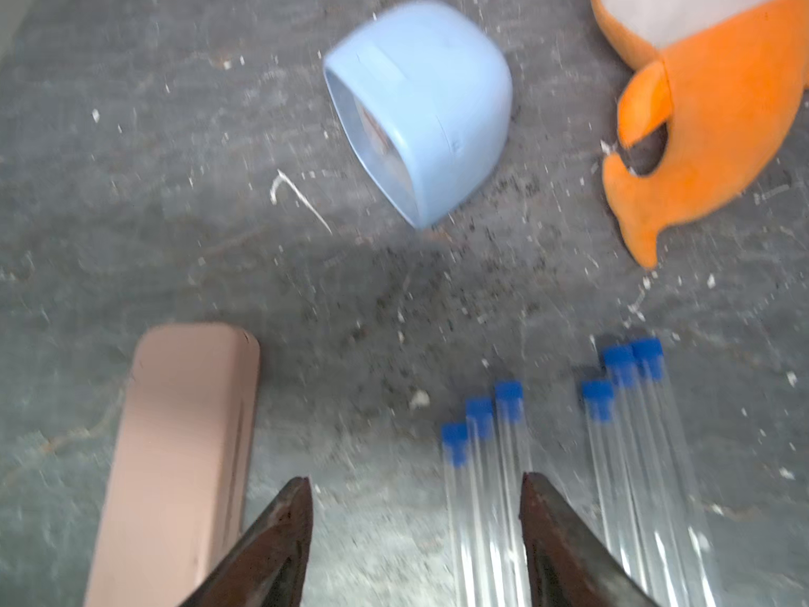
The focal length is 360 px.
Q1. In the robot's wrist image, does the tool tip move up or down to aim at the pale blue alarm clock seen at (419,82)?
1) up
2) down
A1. 1)

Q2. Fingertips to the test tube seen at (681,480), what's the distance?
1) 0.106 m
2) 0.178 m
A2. 2)

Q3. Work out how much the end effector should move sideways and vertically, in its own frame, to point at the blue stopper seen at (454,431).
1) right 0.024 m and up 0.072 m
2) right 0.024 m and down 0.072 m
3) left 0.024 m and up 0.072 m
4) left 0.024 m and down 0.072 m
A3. 2)

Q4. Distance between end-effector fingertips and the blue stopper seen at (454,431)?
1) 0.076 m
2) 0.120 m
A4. 2)

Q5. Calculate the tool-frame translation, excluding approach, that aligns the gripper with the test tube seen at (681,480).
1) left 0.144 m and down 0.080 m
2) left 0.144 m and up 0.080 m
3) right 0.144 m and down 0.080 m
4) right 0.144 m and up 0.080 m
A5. 3)

